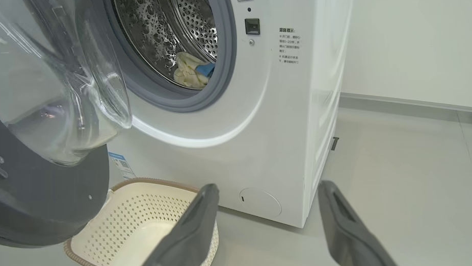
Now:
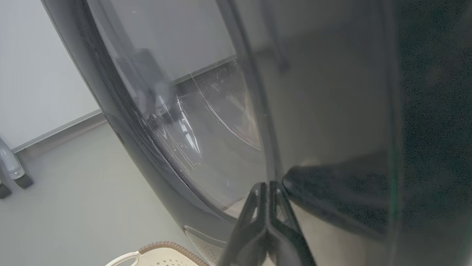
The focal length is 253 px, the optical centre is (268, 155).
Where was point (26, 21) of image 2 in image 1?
out of view
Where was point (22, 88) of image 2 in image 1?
out of view
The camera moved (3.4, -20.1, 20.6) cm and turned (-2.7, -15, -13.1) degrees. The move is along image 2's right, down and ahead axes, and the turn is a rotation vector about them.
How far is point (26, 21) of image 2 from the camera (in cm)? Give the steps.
In image 1: out of view, so can't triangulate
Estimated depth ≈ 81.9 cm
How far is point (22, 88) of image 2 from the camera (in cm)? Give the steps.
In image 1: out of view, so can't triangulate
Estimated depth ≈ 89.6 cm
